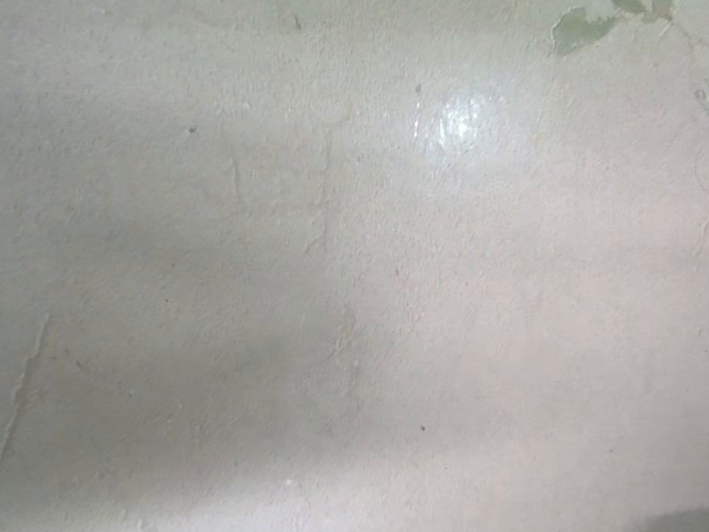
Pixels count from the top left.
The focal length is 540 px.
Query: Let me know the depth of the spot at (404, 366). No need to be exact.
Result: Its depth is about 17 cm.
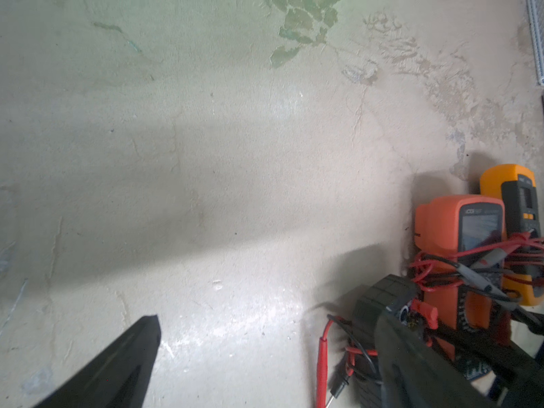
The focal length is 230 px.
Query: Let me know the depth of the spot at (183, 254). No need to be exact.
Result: Its depth is about 17 cm.
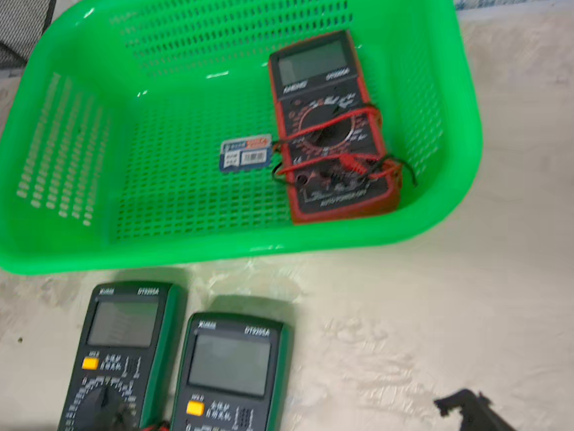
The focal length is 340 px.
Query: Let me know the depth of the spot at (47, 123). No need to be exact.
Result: Its depth is about 33 cm.
